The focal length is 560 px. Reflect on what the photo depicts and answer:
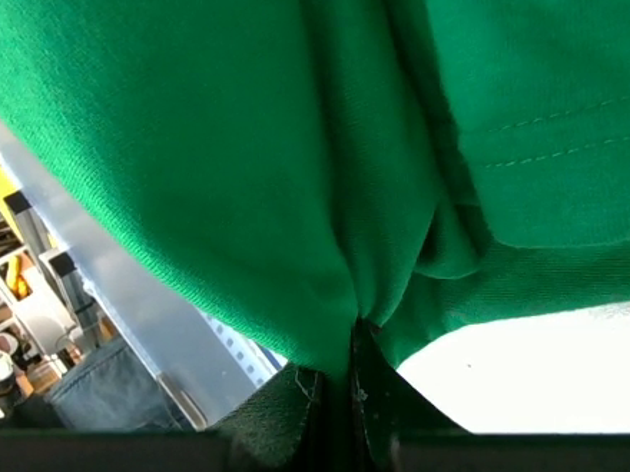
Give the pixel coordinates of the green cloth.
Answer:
(320, 99)

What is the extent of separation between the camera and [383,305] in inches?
5.14

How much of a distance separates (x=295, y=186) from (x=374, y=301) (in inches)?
1.46

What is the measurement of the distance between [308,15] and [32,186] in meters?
0.662

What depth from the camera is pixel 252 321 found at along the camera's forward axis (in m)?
0.106

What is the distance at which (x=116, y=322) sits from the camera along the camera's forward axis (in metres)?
0.758

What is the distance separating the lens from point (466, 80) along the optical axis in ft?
0.332

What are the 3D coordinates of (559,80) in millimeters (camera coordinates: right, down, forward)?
(41, -26, 92)

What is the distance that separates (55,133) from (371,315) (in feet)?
0.252

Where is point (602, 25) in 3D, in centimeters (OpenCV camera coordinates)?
(4.4, -3.2, 8.3)

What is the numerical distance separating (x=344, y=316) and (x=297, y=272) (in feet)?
0.050

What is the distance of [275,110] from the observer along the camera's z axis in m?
0.103

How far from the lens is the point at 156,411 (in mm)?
952

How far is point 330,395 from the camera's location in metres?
0.103

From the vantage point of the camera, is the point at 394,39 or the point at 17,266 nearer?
the point at 394,39

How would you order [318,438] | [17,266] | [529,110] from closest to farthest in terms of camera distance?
[318,438]
[529,110]
[17,266]

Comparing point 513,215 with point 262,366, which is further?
point 262,366

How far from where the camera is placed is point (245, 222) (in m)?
0.104
